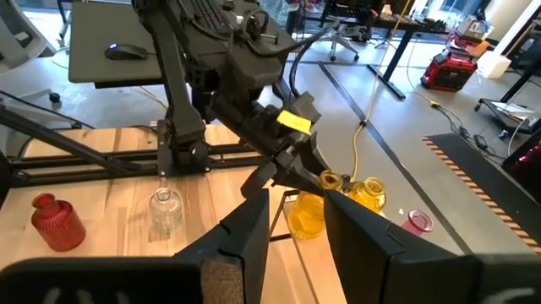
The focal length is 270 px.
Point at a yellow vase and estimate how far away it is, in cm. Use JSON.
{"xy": [367, 193], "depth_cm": 45.4}
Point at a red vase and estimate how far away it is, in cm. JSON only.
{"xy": [57, 223], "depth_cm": 46.4}
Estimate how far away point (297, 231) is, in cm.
45.5
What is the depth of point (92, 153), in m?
0.59
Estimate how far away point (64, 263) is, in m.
0.04
